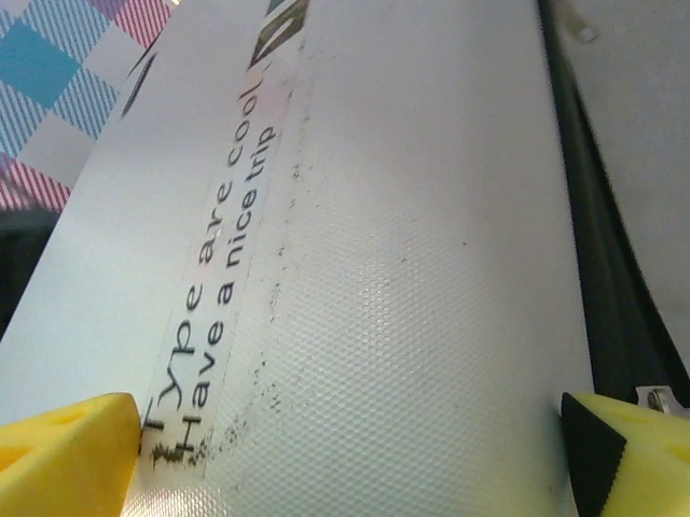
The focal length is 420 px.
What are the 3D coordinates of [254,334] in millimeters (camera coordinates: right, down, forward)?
(-19, 16, 93)

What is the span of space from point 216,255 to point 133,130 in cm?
12.5

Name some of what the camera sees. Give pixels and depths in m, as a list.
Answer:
- luggage (410, 269): 0.092 m

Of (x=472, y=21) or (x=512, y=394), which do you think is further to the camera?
(x=472, y=21)

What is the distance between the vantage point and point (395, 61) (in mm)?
116

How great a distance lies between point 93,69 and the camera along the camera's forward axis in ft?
2.195

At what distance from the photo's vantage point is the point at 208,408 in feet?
0.297

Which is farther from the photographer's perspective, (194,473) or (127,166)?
(127,166)

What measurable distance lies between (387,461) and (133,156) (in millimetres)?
169

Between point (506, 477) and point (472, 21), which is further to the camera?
point (472, 21)

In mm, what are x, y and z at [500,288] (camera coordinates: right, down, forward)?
(36, 6, 95)

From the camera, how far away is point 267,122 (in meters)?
0.126

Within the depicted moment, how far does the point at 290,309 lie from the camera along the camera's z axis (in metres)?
0.092

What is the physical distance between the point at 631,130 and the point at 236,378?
30.5cm

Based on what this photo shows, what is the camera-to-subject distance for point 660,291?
22.4cm

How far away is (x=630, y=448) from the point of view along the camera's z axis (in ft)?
0.229

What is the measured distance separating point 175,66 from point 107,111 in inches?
23.06

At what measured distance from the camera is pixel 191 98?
17.2cm
